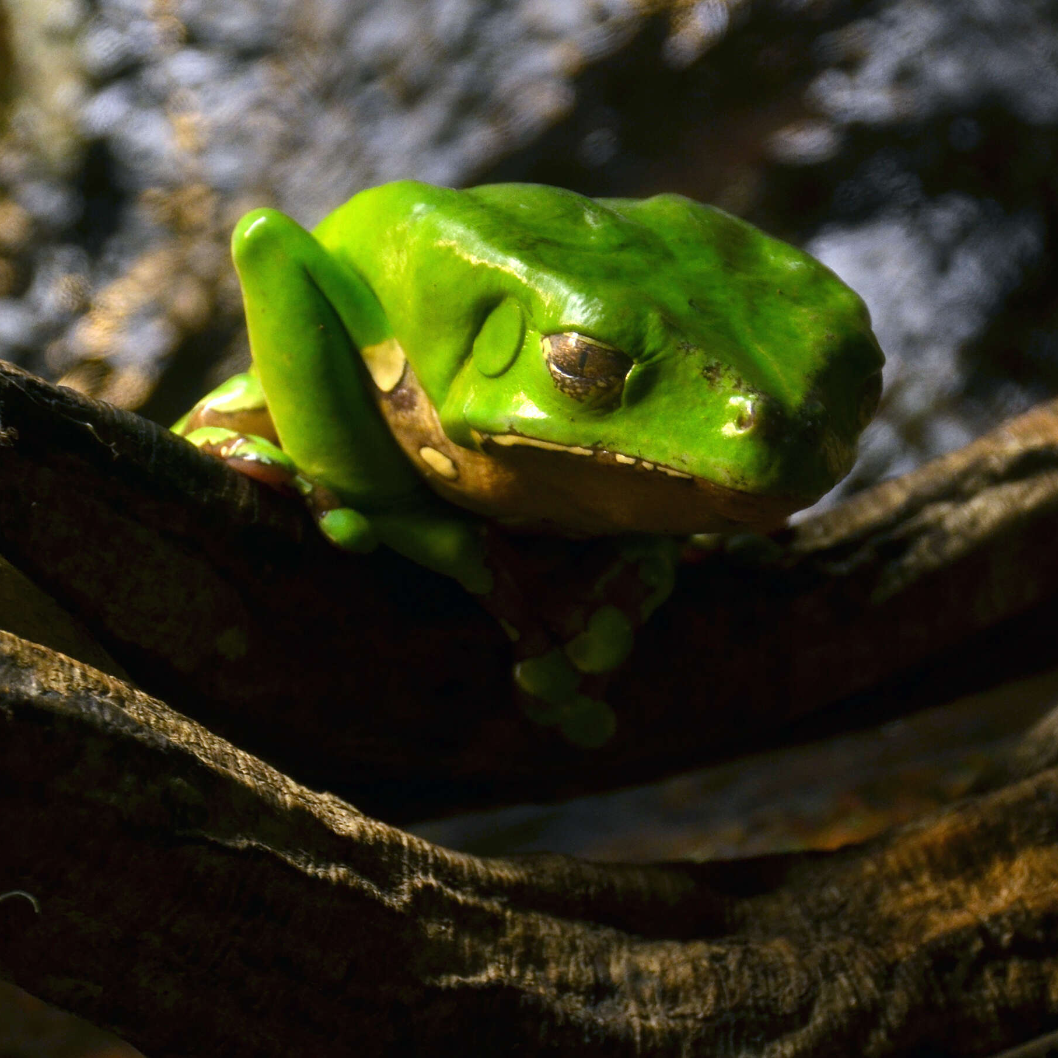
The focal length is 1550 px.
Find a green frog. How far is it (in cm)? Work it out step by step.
Pixel: (540, 400)
Endpoints: (204, 400), (859, 428)
Span in the image = sqrt((859 - 204)**2 + (428 - 400)**2) = 656 px
Physical span ~ 7.8 cm
Distance = focal length * physical span / span in the image = 1550 * 7.8 / 656 = 18.4 cm
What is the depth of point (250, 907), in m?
0.147
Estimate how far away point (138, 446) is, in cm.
18.1
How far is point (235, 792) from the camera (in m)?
0.148
